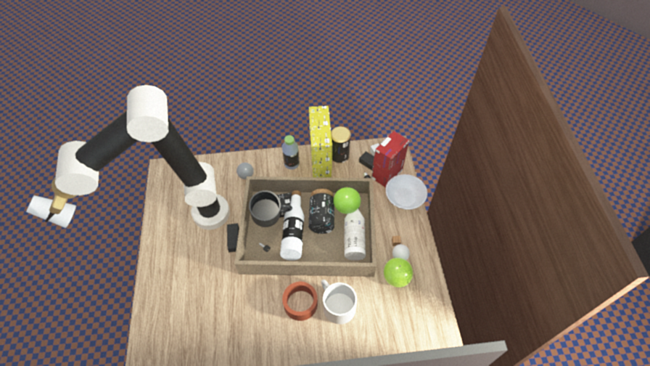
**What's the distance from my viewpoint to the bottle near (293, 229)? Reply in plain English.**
Approximately 1.36 meters.

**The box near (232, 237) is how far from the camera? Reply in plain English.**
Its depth is about 1.42 meters.

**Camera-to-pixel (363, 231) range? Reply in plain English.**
Somewhere near 1.40 meters.

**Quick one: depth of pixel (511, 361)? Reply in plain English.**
That's 1.40 meters.

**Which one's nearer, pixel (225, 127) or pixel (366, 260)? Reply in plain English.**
Pixel (366, 260) is nearer the lens.

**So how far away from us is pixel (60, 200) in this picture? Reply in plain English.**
1.17 meters.

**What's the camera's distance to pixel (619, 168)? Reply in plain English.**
Around 2.44 meters.

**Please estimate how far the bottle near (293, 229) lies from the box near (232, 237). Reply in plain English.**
They're about 0.20 meters apart.

